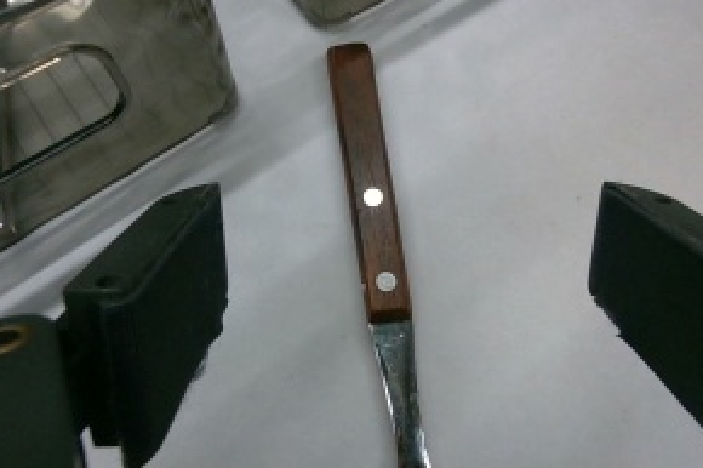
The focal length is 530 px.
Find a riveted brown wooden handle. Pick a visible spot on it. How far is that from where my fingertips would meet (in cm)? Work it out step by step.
Where the fingertips would meet: at (412, 212), depth ≈ 11.4 cm
Riveted brown wooden handle: at (352, 73), depth ≈ 18.4 cm
Ahead = object depth - fingertip depth = 18.4 - 11.4 = 7.0 cm
Right of the fingertips ≈ -1.5 cm
Down from the fingertips ≈ -4.4 cm
Total distance = √(ahead² + right² + down²) = √(7.0² + (-1.5)² + (-4.4)²) = 8.4 cm
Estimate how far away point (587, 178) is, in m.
0.18
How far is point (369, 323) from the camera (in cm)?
15.3
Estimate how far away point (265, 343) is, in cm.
15.4
